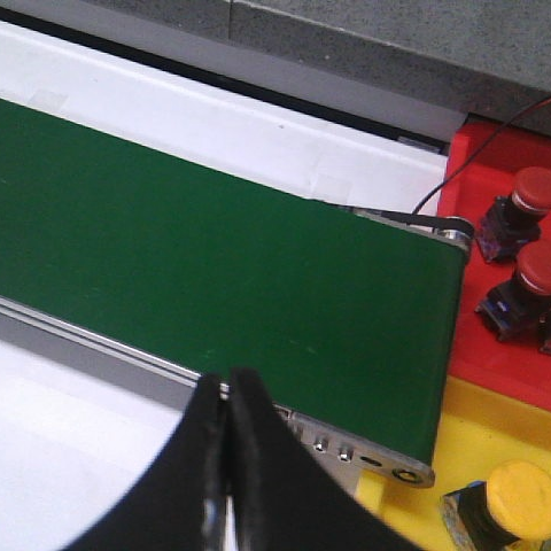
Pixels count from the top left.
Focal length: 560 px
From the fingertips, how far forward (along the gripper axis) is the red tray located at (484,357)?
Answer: ~25.7cm
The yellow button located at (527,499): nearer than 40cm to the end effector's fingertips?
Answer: Yes
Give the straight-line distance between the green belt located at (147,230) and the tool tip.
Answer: ~26.1cm
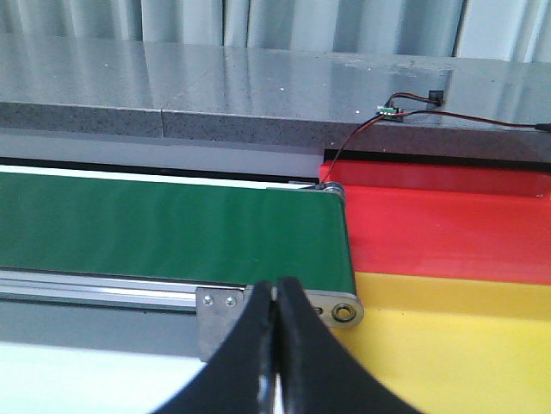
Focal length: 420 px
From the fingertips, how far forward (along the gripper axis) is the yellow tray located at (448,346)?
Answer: ~17.7cm
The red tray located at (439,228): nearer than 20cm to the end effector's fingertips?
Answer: No
